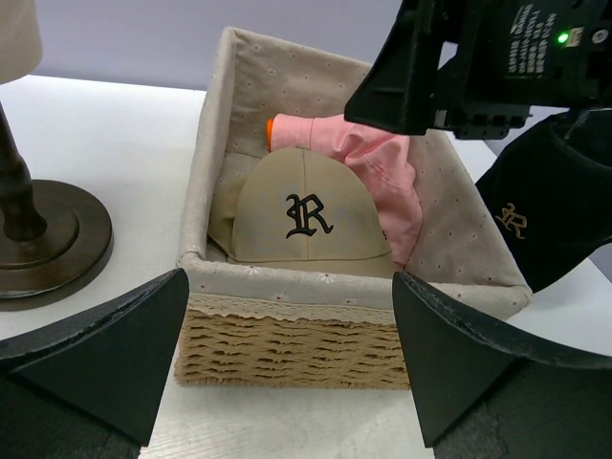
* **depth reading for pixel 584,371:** 1.9 inches
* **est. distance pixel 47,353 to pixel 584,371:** 3.5 inches
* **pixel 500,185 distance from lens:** 18.5 inches
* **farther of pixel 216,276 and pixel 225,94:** Pixel 225,94
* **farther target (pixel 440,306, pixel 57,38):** Pixel 57,38
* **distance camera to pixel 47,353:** 2.8 inches
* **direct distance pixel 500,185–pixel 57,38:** 25.5 inches
